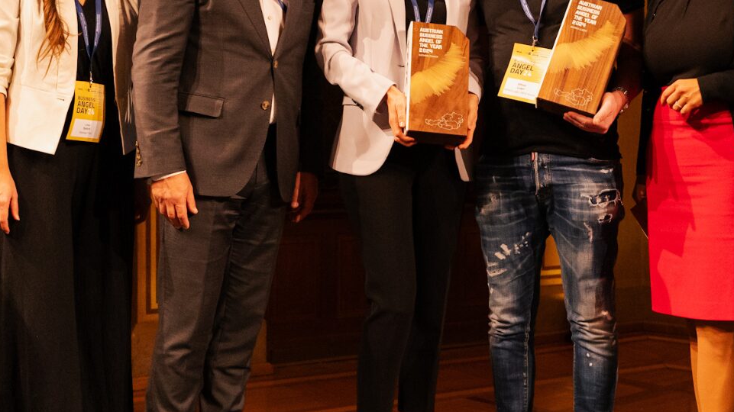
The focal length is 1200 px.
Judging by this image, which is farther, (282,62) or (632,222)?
(632,222)

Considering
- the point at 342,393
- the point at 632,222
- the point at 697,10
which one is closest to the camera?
the point at 697,10

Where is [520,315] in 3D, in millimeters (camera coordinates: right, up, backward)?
(354, -252, -2772)

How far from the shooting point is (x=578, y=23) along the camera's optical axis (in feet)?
8.38

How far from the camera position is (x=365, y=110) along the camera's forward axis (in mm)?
2614

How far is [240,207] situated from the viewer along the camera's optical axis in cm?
271

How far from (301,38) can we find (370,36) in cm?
16

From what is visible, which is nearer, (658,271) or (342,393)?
(658,271)

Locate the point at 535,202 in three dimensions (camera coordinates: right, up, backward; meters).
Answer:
(0.38, 0.01, -2.73)

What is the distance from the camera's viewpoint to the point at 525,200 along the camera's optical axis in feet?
8.95

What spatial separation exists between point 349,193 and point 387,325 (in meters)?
0.31

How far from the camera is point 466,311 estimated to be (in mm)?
5817

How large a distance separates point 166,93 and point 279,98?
26cm

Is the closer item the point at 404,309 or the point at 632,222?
the point at 404,309

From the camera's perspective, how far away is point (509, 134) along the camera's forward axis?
2.70m

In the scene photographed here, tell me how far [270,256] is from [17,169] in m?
0.59

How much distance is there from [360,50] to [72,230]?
737 mm

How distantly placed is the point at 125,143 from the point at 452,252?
76cm

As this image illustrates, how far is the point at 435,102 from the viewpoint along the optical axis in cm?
253

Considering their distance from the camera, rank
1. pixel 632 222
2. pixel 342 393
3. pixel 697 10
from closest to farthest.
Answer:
pixel 697 10, pixel 342 393, pixel 632 222

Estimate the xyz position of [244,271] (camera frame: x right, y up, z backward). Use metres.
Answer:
(-0.28, -0.15, -2.77)

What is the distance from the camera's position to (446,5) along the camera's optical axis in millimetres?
2694

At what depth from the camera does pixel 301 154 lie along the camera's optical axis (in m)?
2.81
